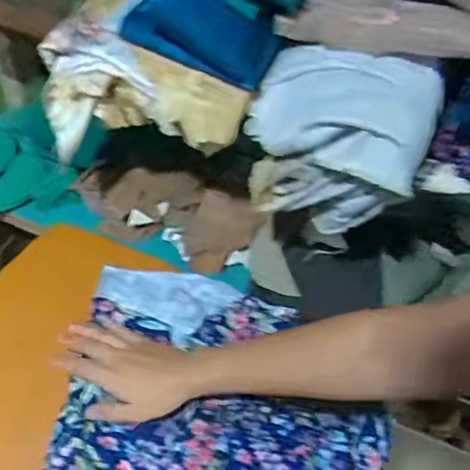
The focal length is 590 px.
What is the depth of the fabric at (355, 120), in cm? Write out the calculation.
Edges: (262, 81), (432, 136)
True size ≈ 18.1 cm
Size in pixels = √((432 - 262)² + (136 - 81)²) = 179 px
Distance = focal length × true size / size in pixels = 590 × 18.1 / 179 = 59.7 cm
